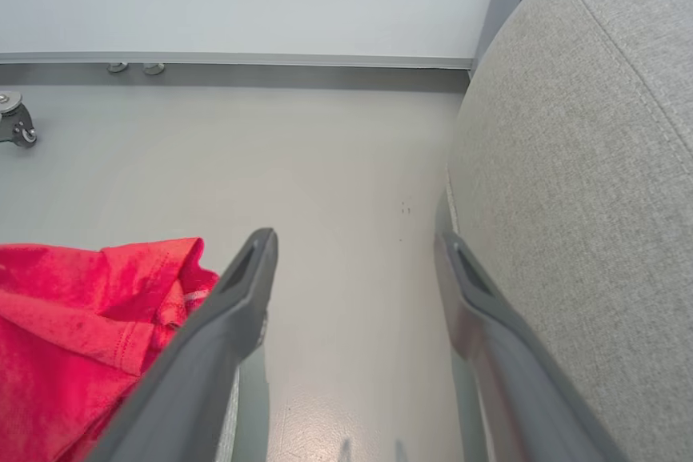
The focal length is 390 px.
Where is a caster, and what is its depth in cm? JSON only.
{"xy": [16, 129], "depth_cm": 58.5}
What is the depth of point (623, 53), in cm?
21.4
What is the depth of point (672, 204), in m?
0.166
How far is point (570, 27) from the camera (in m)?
0.252
